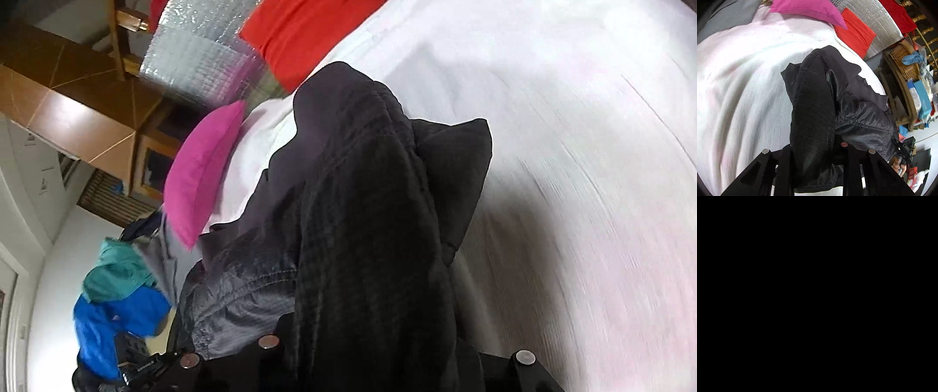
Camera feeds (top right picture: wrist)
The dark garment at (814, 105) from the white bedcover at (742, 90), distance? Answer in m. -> 0.119 m
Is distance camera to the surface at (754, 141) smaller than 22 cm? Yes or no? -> Yes
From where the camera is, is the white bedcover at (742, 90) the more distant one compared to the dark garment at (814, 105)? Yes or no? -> Yes
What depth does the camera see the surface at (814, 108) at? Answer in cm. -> 8.8 cm
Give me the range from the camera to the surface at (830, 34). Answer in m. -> 0.410 m
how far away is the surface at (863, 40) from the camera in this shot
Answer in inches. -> 25.8 in
